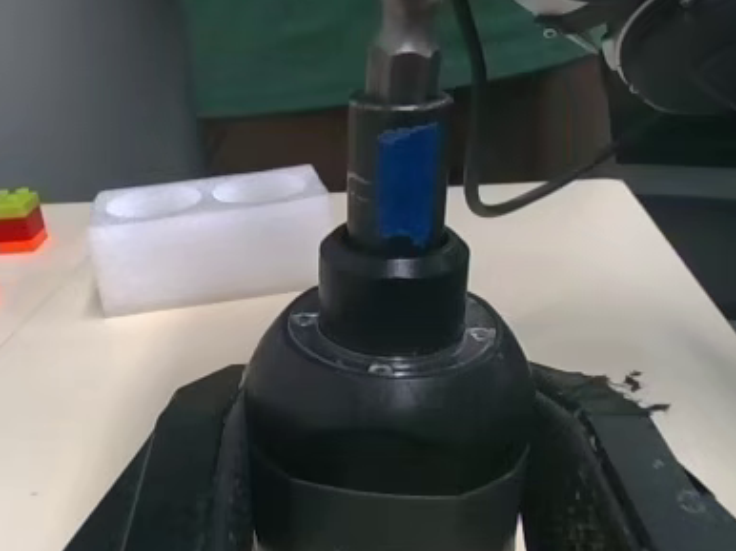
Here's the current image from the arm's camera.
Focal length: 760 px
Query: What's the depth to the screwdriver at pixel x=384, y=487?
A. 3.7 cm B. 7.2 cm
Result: B
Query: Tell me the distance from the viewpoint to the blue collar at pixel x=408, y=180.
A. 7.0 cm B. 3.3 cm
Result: A
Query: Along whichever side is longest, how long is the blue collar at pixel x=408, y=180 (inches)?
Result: 0.4 in
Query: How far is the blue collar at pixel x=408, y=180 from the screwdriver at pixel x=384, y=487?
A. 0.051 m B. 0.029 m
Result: B
